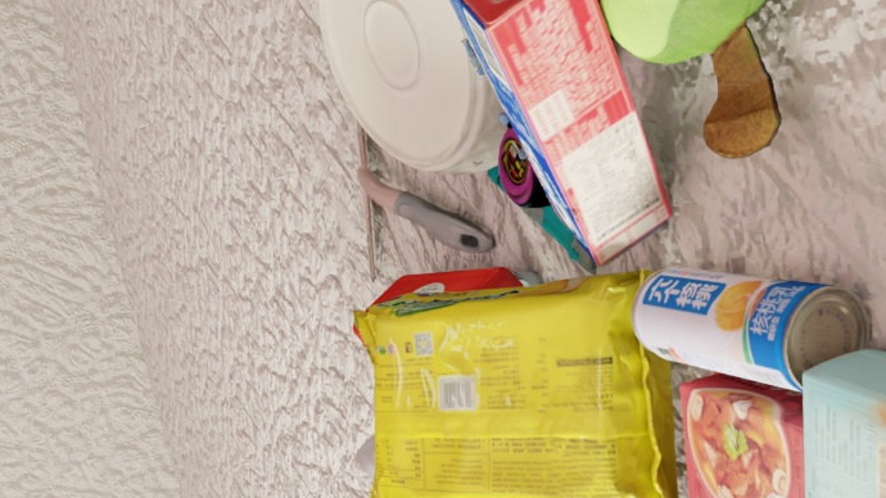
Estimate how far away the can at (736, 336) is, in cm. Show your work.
Endpoints: (631, 315), (868, 342)
Physical size: about 12.5 cm
Apparent size = sqrt((868 - 631)^2 + (342 - 315)^2) = 239 px
Focal length: about 1180 px
Depth = focal length * physical size / apparent size = 1180 * 12.5 / 239 = 61.7 cm
